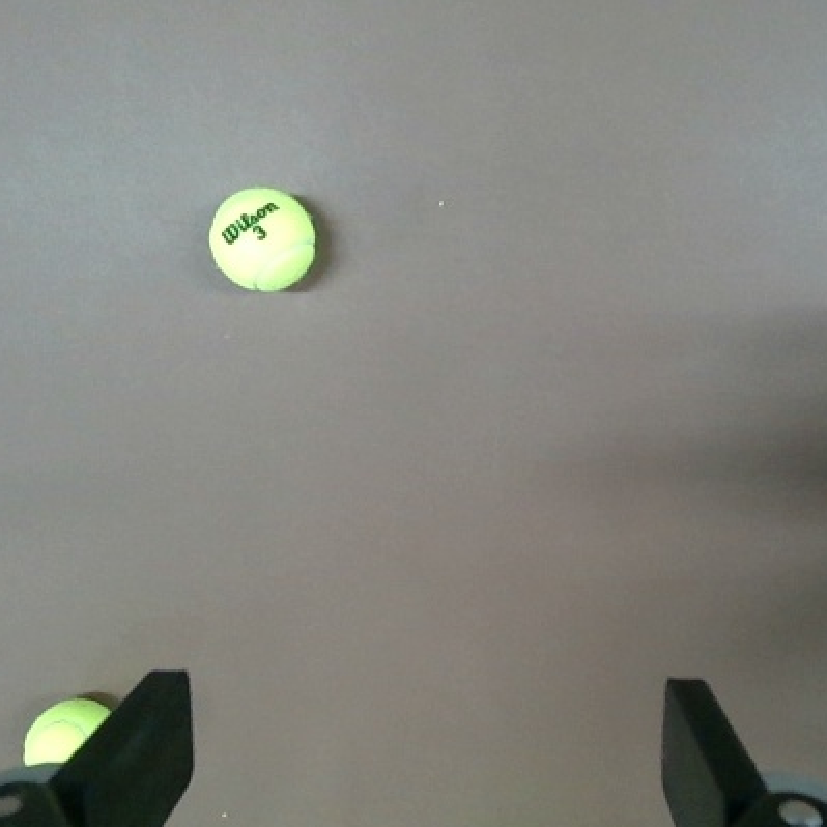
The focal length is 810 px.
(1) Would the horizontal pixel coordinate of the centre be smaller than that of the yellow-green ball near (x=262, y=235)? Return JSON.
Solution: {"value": "no"}
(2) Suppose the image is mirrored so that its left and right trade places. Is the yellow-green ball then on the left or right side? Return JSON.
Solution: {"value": "right"}
